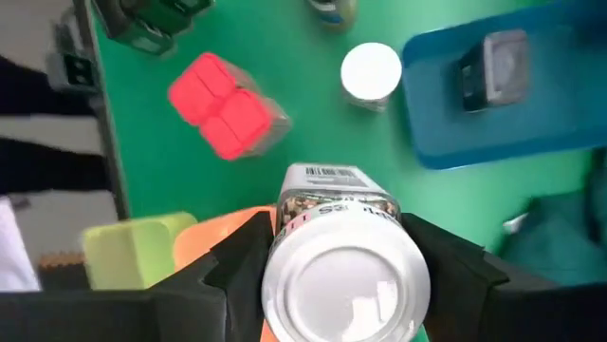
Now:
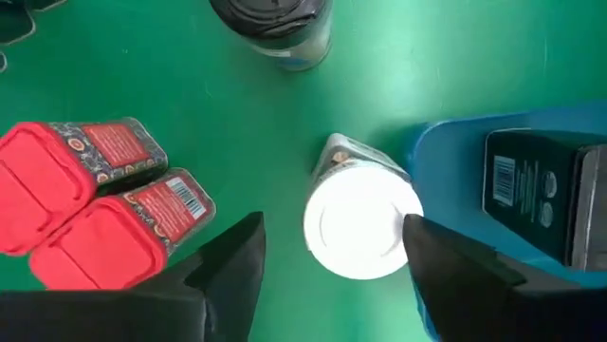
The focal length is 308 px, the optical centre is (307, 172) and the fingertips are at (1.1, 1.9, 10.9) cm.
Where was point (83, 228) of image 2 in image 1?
[232, 103]
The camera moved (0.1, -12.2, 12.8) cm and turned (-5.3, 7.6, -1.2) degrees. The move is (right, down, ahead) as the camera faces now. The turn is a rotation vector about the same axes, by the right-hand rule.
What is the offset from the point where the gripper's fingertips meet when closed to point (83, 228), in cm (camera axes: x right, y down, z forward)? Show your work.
Same point in image 1: (232, 103)
Lens distortion: small
With the camera's turn undone = (232, 103) rotated by (5.3, -7.6, 1.2) degrees = (186, 66)
Disparity in y = 66 − 228 = -162 px
Pixels from centre = 66 − 172 = -106 px
Depth = (focal length × move down − pixels from centre × move ahead) ÷ disparity = (308 × (-12.2) − (-106) × 12.8) ÷ (-162) = (-3757.6 − (-1356.8)) ÷ (-162) = -2400.8 ÷ (-162) = 14.8 cm
Right of the camera = (x − centre x) × depth ÷ focal length = (83 − 307) × 14.8 ÷ 308 = -10.8 cm
Down from the camera = (y − centre y) × depth ÷ focal length = (228 − 172) × 14.8 ÷ 308 = 2.7 cm
Offset = (right, down, depth) − fingertips = (-10.8, 2.7, 14.8) − (1.1, 1.9, 10.9) = (-11.9, 0.8, 3.9) cm
Between the fingers? no
